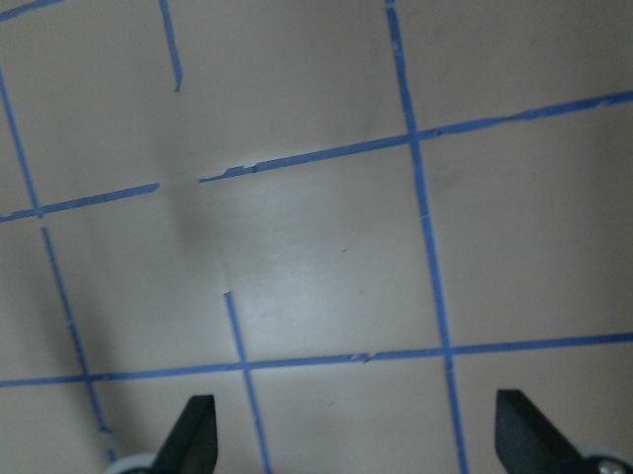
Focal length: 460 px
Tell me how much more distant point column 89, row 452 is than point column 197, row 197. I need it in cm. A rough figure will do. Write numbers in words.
Twelve centimetres
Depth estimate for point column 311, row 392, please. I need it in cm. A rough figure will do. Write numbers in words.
Fifty-six centimetres
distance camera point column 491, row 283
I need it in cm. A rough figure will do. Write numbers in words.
Forty-nine centimetres
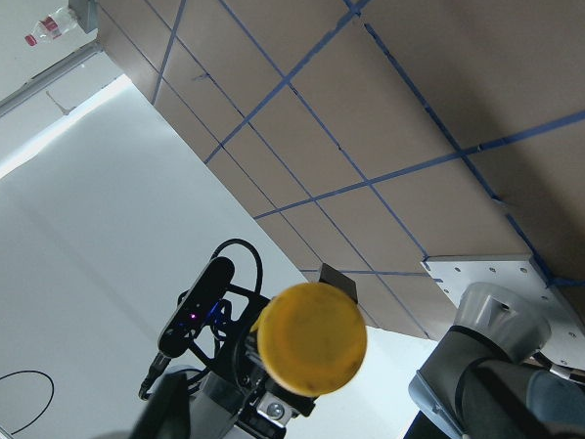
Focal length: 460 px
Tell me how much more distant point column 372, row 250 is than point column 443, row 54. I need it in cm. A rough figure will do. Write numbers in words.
Fifty-one centimetres
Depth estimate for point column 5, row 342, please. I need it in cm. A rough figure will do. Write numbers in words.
Two hundred twenty-one centimetres
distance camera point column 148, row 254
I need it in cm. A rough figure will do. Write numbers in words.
Two hundred forty-two centimetres
